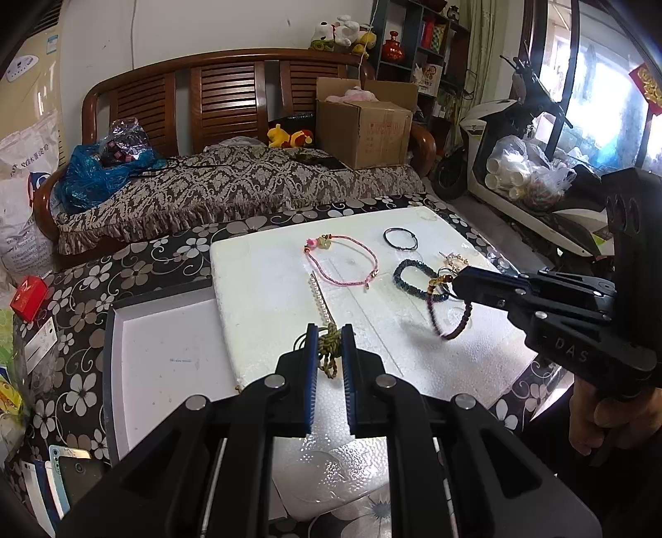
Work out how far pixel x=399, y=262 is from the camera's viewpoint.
~28.9 cm
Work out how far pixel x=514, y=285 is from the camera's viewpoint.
~12.5 cm
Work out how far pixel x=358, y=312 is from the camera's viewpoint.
~23.3 cm
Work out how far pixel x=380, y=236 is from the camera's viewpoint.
~32.2 cm
